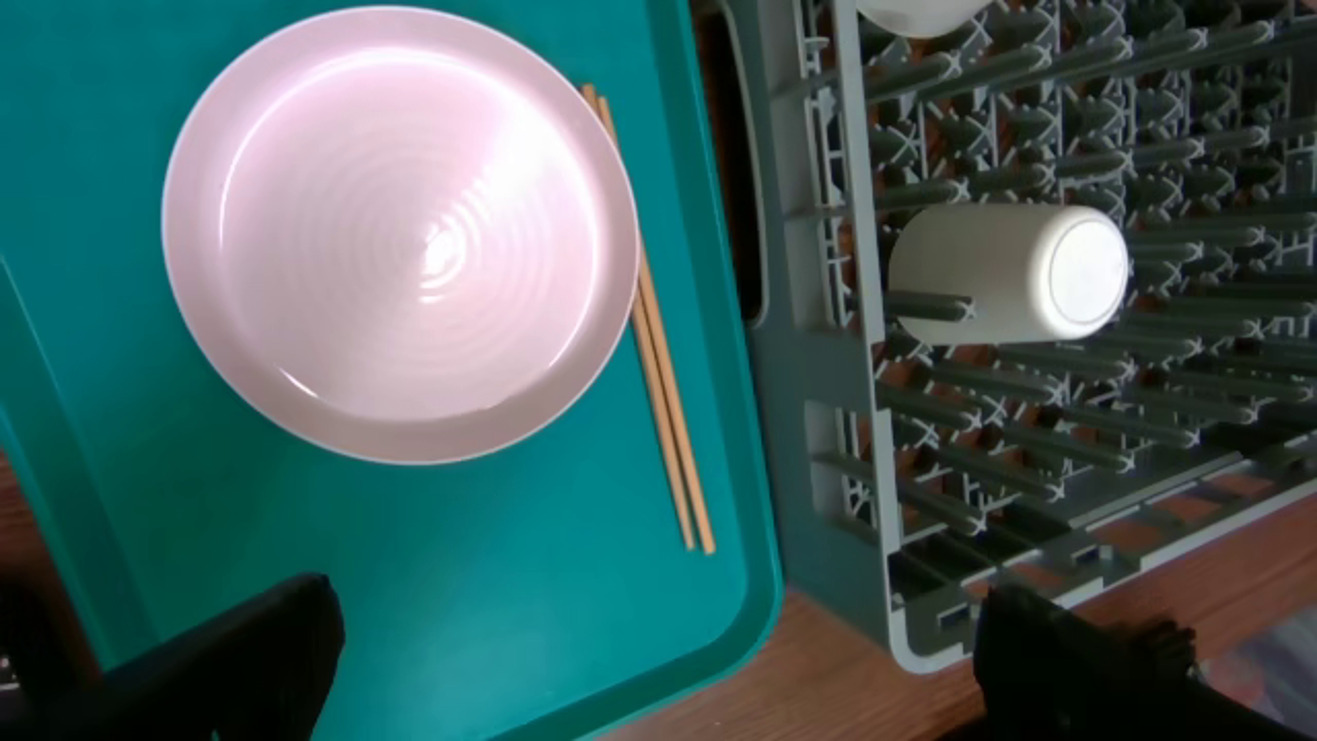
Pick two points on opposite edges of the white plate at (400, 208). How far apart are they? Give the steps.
Actual size ≈ 18.6 cm
Edge pixels: (163, 235), (636, 235)
Size in pixels = 636 - 163 = 473 px
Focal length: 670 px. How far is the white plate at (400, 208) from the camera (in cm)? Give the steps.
Distance = focal length × actual size / size in pixels = 670 × 18.6 / 473 = 26.3 cm
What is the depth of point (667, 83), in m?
0.321
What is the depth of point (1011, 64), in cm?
30.1
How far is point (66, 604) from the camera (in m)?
0.268
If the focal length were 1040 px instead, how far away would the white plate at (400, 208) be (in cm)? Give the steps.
Distance = focal length × actual size / size in pixels = 1040 × 18.6 / 473 = 40.9 cm
